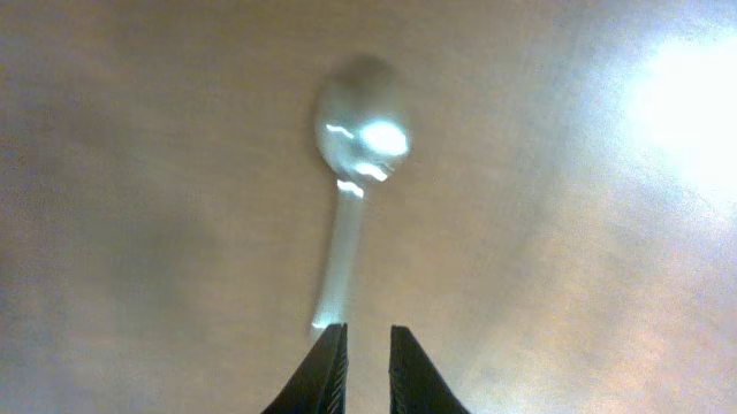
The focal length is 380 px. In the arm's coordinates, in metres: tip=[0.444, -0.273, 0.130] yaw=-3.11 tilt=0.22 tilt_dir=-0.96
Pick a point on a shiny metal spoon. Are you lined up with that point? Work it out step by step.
Shiny metal spoon: at (362, 132)
Spot straight below the gripper: (393, 210)
Error right in the image ≈ -0.019 m
Error up in the image ≈ 0.046 m
Image right, in the arm's axes = (cos(yaw), sin(yaw)) = (cos(-3.11), sin(-3.11)) = (-1.000, -0.032)
Image up, in the arm's axes = (-sin(yaw), cos(yaw)) = (0.032, -1.000)
Move = error right × image right + error up × image up = -0.019 × (-1.000, -0.032) + 0.046 × (0.032, -1.000) = (0.020, -0.045) m
Target = tip + move = (0.444, -0.273) + (0.020, -0.045) = (0.464, -0.318) m
Distance to move = √(0.020² + (-0.045)²) = 0.049 m
Lined up (within 0.02 m)? 0.049 ≥ 0.02, so no
